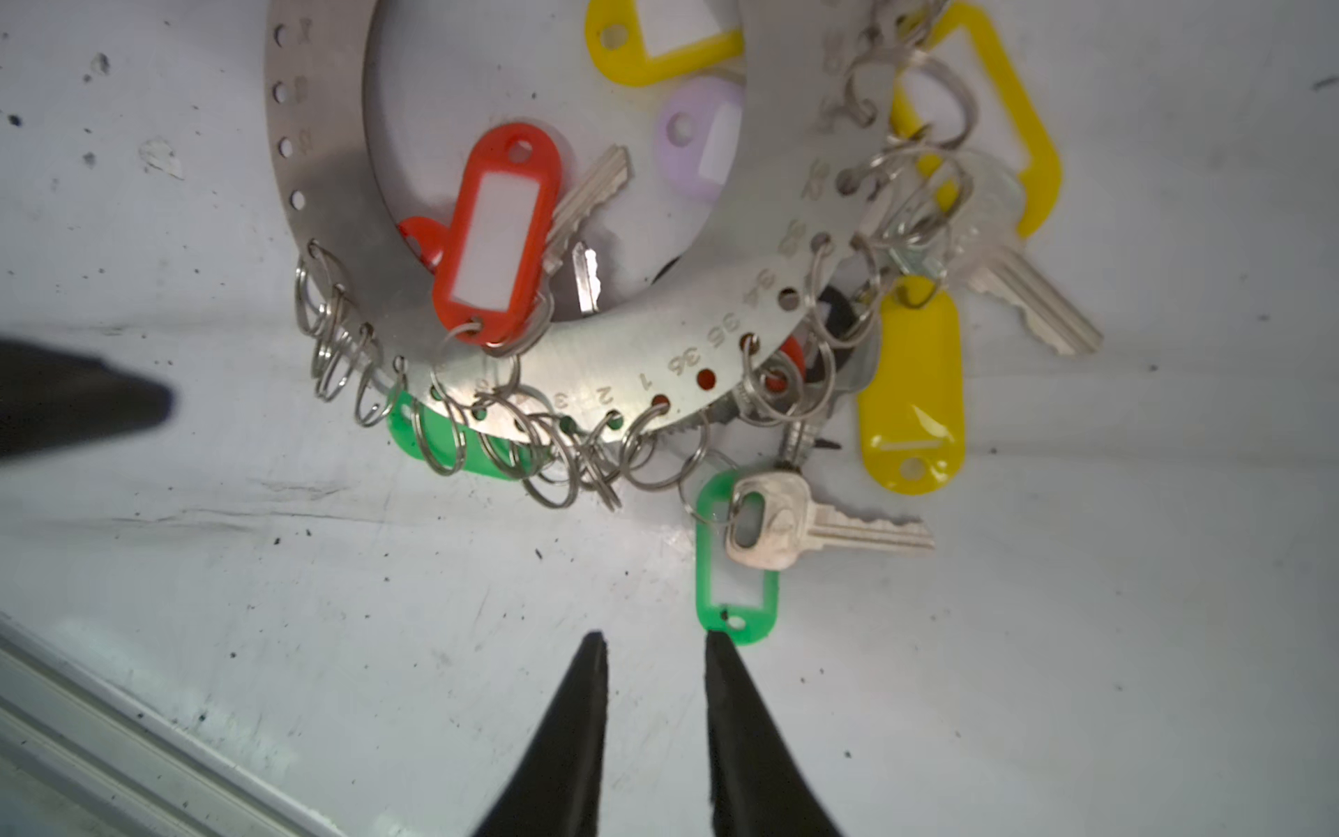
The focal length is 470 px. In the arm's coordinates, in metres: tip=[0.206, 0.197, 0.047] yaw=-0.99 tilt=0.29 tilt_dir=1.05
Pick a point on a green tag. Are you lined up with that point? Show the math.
Green tag: pixel (746, 623)
Going straight down, the gripper lands at: (664, 557)
Offset right in the image ≈ 0.023 m
Offset up in the image ≈ -0.018 m
Image right, in the arm's axes = (cos(yaw), sin(yaw)) = (cos(-0.99), sin(-0.99)) = (0.549, -0.836)
Image up, in the arm's axes = (-sin(yaw), cos(yaw)) = (0.836, 0.549)
Move = offset right × image right + offset up × image up = 0.023 × (0.549, -0.836) + (-0.018) × (0.836, 0.549) = (-0.002, -0.029) m
New position = tip + move = (0.206, 0.197) + (-0.002, -0.029) = (0.204, 0.168) m
Distance to move = √((-0.002)² + (-0.029)²) = 0.029 m
Lined up (within 0.02 m)? 0.029 ≥ 0.02, so no
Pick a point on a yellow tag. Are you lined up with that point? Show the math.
Yellow tag: pixel (913, 425)
Going straight down, the gripper lands at: (664, 557)
Offset right in the image ≈ 0.059 m
Offset up in the image ≈ 0.039 m
Image right, in the arm's axes = (cos(yaw), sin(yaw)) = (cos(-0.99), sin(-0.99)) = (0.549, -0.836)
Image up, in the arm's axes = (-sin(yaw), cos(yaw)) = (0.836, 0.549)
Move = offset right × image right + offset up × image up = 0.059 × (0.549, -0.836) + 0.039 × (0.836, 0.549) = (0.065, -0.028) m
New position = tip + move = (0.206, 0.197) + (0.065, -0.028) = (0.271, 0.169) m
Distance to move = √(0.065² + (-0.028)²) = 0.071 m
Lined up (within 0.02 m)? 0.071 ≥ 0.02, so no
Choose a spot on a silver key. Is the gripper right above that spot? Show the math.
Silver key: pixel (602, 181)
Going straight down, the gripper lands at: (664, 557)
Offset right in the image ≈ -0.015 m
Offset up in the image ≈ 0.092 m
Image right, in the arm's axes = (cos(yaw), sin(yaw)) = (cos(-0.99), sin(-0.99)) = (0.549, -0.836)
Image up, in the arm's axes = (-sin(yaw), cos(yaw)) = (0.836, 0.549)
Move = offset right × image right + offset up × image up = -0.015 × (0.549, -0.836) + 0.092 × (0.836, 0.549) = (0.069, 0.063) m
New position = tip + move = (0.206, 0.197) + (0.069, 0.063) = (0.275, 0.260) m
Distance to move = √(0.069² + 0.063²) = 0.093 m
Lined up (within 0.02 m)? 0.093 ≥ 0.02, so no
